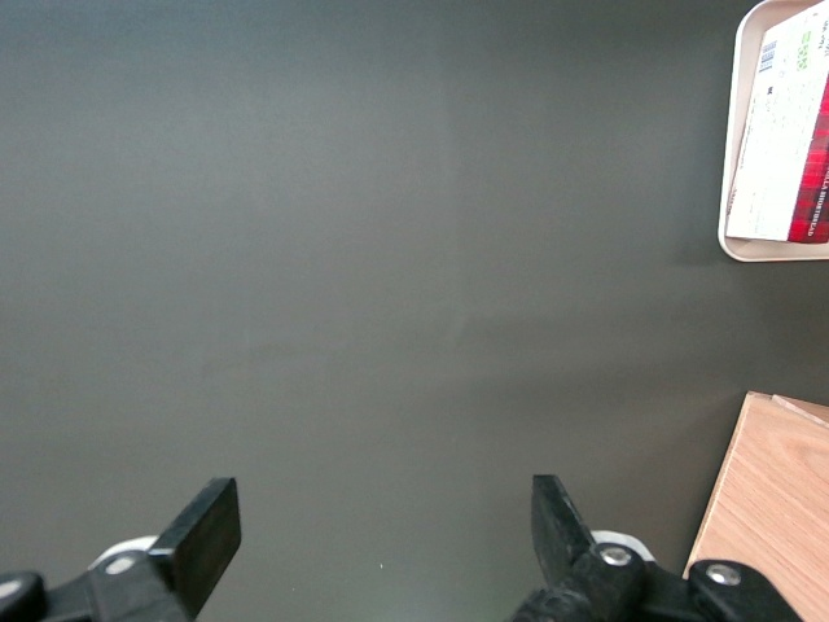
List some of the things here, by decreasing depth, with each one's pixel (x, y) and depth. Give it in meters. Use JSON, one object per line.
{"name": "white plastic tray", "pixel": [755, 23], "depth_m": 0.491}
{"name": "white red box", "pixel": [779, 191], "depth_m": 0.455}

